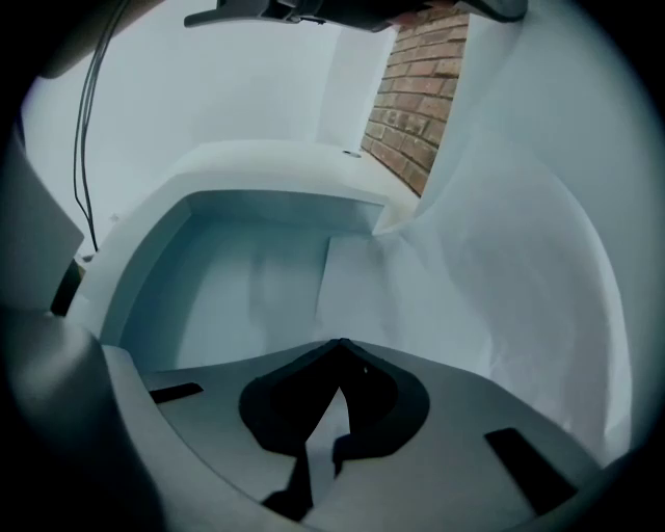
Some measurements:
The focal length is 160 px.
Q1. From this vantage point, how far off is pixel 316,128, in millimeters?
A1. 511

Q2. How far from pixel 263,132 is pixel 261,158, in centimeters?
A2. 37.1

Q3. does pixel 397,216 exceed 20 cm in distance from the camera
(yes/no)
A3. yes

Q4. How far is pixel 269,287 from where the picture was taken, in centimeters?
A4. 13.2

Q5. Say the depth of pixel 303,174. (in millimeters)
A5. 269

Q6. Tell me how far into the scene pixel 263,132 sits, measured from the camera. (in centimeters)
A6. 48.4

